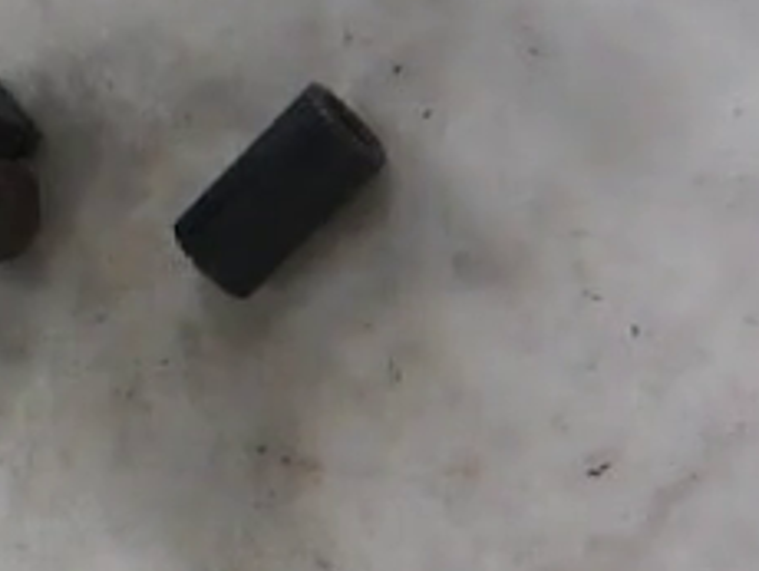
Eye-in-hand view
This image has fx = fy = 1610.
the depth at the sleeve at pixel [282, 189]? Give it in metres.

0.262

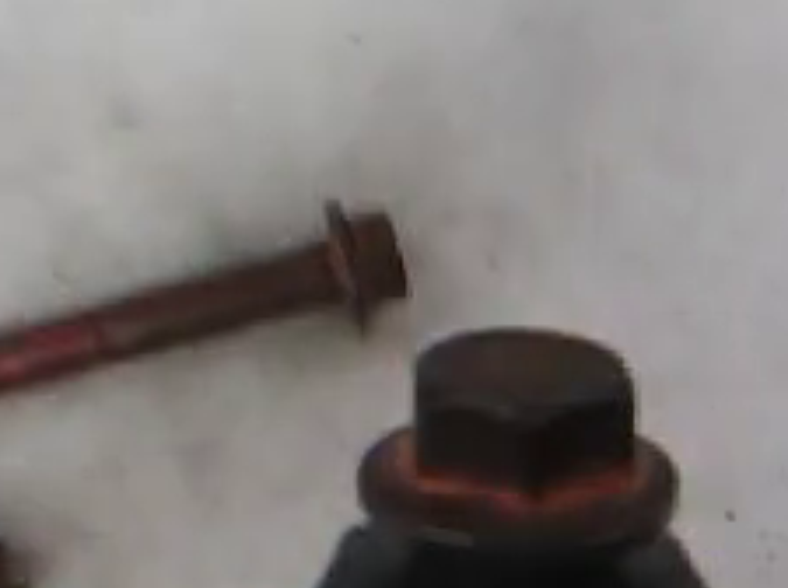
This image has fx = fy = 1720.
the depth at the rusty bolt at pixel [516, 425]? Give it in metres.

0.101

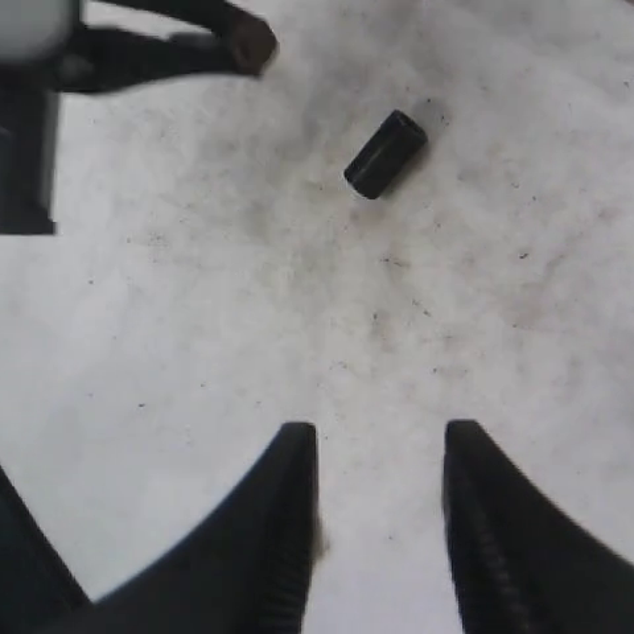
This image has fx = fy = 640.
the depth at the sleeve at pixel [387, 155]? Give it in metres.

0.258

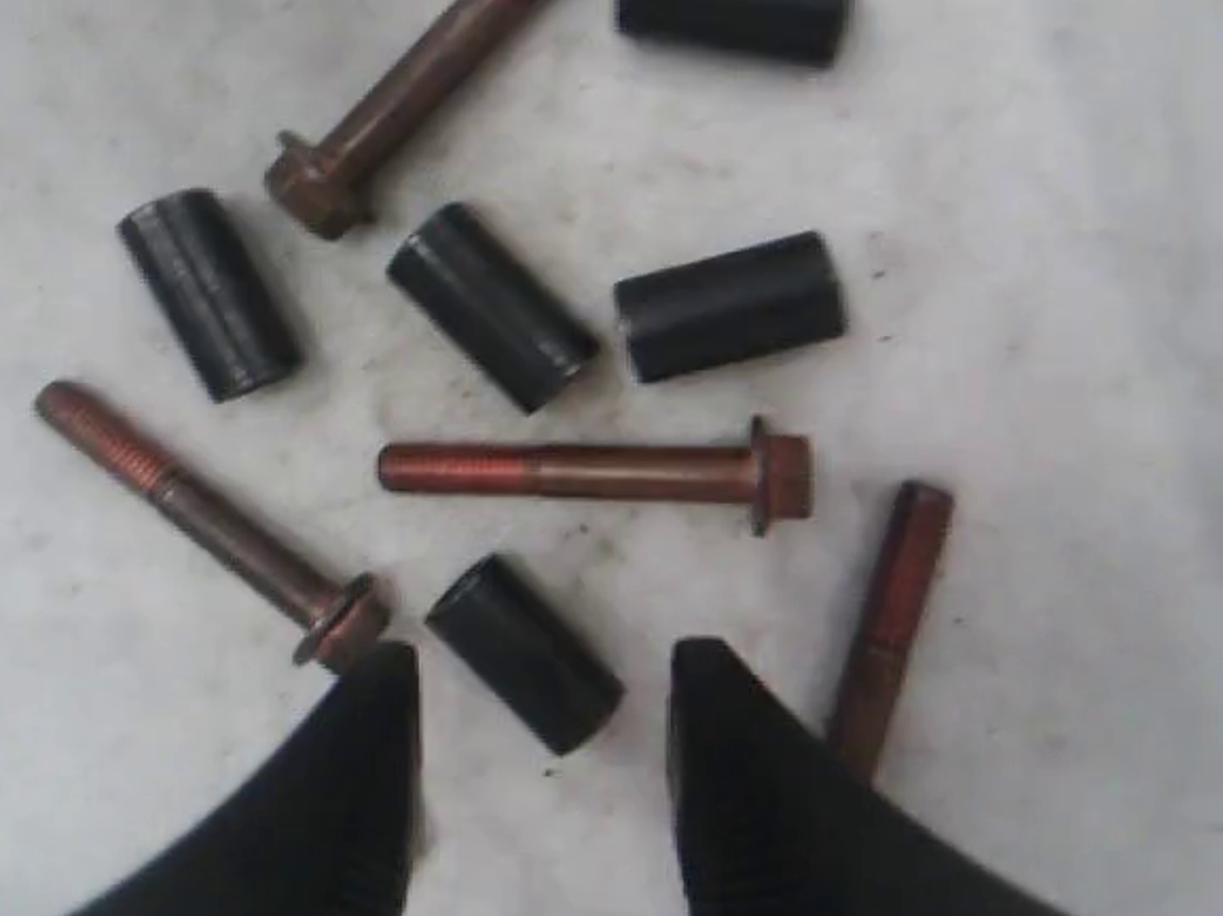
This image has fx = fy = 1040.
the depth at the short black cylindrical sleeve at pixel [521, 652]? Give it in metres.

0.179

